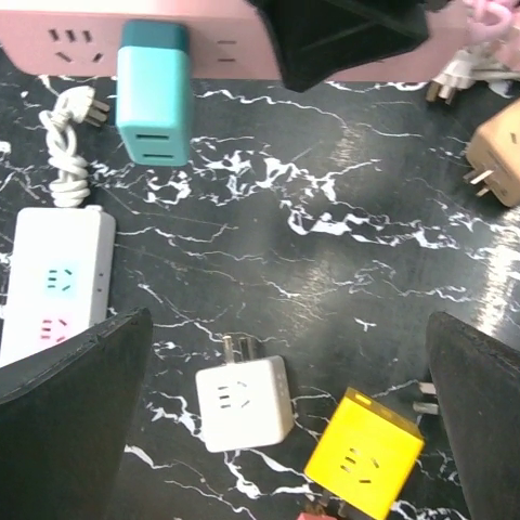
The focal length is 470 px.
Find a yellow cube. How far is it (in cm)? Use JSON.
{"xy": [371, 444], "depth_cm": 30.4}
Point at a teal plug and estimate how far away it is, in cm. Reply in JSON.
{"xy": [154, 53], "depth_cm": 17.7}
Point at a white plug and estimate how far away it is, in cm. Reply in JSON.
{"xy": [243, 389], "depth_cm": 32.4}
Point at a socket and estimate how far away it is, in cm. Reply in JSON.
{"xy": [57, 37], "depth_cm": 18.9}
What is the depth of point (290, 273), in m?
0.388
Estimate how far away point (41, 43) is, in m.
0.191
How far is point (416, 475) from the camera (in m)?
0.352
